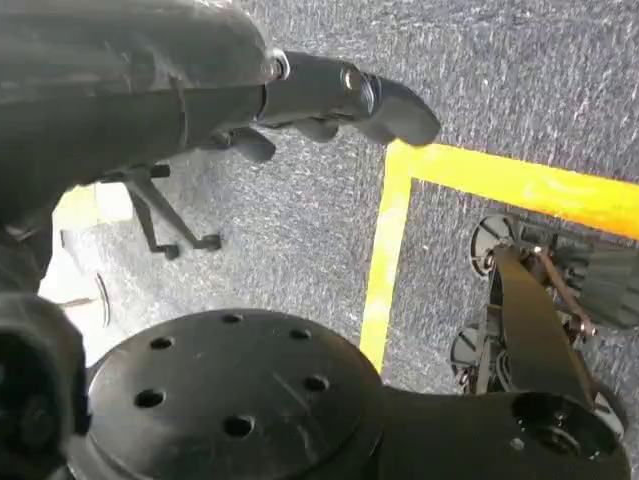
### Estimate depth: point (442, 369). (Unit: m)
0.771

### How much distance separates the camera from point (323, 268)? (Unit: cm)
98.8

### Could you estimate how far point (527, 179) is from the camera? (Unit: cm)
59.5

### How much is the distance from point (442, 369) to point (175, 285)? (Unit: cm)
124.2

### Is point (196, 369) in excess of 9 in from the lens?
no

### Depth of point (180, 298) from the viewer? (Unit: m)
1.706

